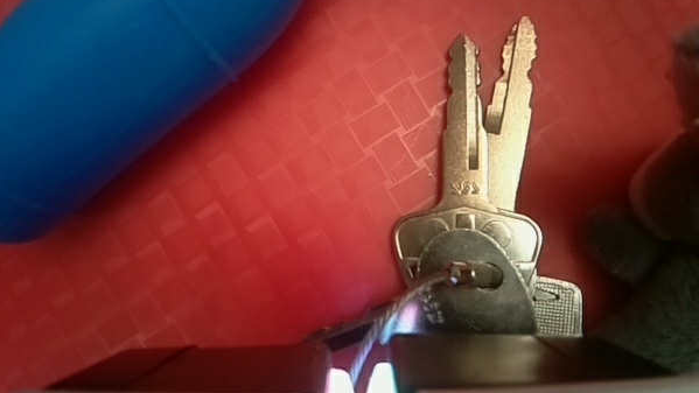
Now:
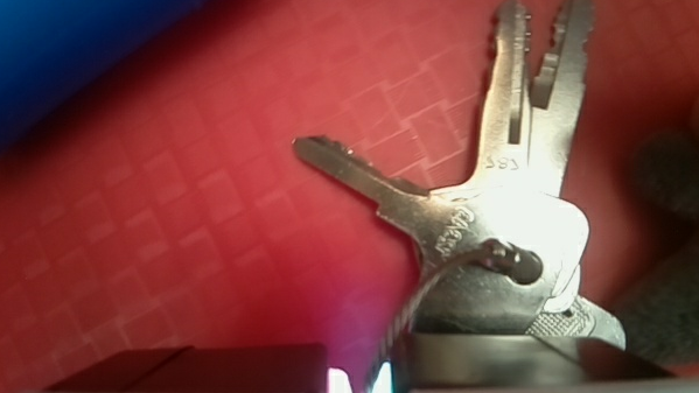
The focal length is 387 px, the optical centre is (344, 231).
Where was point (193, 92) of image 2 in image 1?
[233, 148]
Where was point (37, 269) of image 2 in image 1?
[108, 311]
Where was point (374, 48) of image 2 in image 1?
[387, 99]
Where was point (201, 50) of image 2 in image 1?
[237, 110]
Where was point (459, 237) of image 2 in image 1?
moved
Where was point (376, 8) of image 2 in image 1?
[387, 63]
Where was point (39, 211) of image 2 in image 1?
[104, 260]
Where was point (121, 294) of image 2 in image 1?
[187, 326]
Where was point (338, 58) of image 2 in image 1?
[358, 110]
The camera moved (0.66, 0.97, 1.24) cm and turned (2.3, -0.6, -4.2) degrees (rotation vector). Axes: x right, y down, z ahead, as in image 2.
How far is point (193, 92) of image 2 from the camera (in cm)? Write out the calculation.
In image 1: (233, 148)
Lens distortion: small
Without the rotation = (233, 148) rotated by (-2.3, 0.6, 4.2) degrees = (244, 157)
Shift in y = 157 - 92 = 65 px
Pixels from centre = 157 - 231 = -74 px
Depth = (focal length * move down - pixels from centre * move ahead) / shift = (387 * 0.97 - (-74) * 1.24) / 65 = (375.39 - (-91.76)) / 65 = 467.15 / 65 = 7.2 cm
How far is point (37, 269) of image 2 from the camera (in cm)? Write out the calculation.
In image 1: (108, 311)
Lens distortion: too large to triangulate
Estimated depth ≈ 7.1 cm
